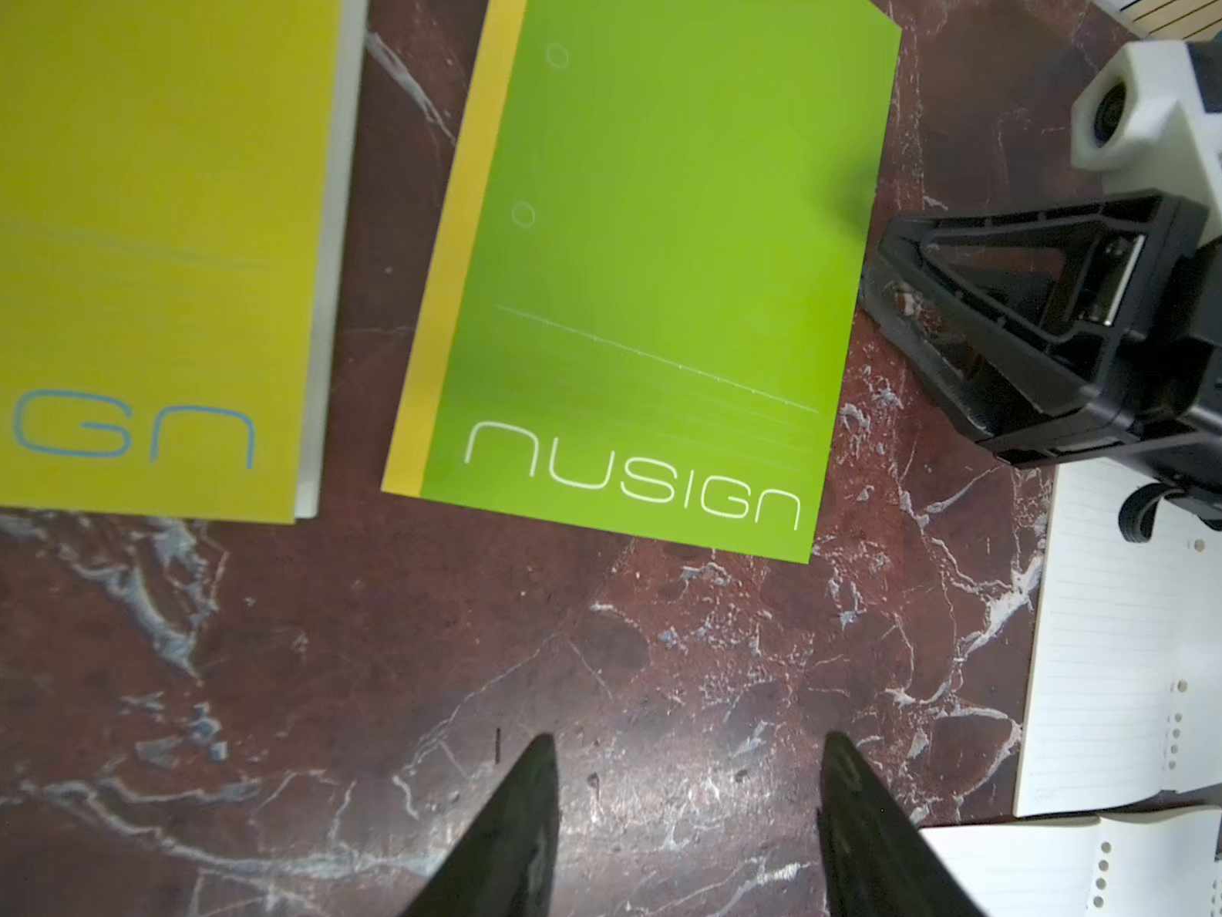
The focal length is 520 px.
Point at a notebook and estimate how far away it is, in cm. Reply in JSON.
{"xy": [624, 371], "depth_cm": 17.3}
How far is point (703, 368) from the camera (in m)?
0.186
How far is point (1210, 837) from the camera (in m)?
0.357
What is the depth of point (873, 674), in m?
0.226
